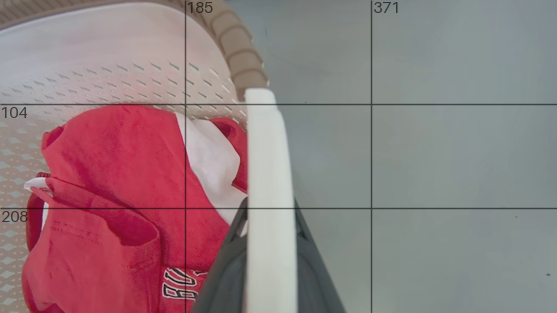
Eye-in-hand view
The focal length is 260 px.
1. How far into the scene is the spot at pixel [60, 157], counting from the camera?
approx. 17.7 centimetres
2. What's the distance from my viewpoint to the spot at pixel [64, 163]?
approx. 17.6 centimetres
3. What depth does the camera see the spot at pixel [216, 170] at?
approx. 16.6 centimetres
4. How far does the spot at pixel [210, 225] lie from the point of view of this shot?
approx. 16.0 centimetres
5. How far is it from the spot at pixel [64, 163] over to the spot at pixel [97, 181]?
approx. 3.0 centimetres
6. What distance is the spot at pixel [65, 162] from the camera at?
approx. 17.5 centimetres
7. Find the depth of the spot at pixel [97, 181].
approx. 17.3 centimetres
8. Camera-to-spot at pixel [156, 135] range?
approx. 17.0 centimetres
